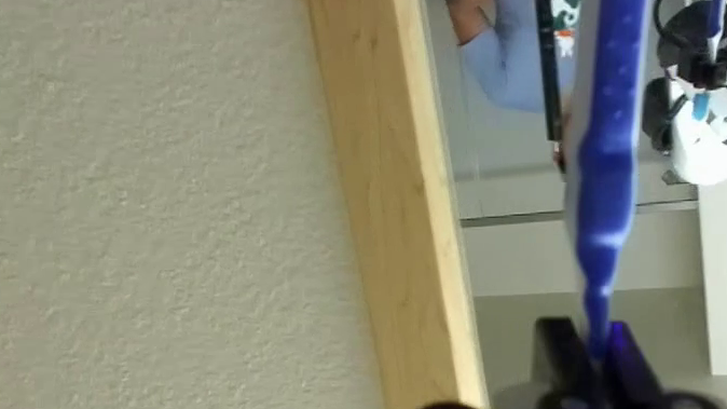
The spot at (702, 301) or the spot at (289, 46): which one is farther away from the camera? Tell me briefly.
Looks like the spot at (702, 301).
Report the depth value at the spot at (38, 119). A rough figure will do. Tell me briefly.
Somewhere near 589 millimetres.
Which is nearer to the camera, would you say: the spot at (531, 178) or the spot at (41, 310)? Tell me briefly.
It looks like the spot at (41, 310) is nearer.
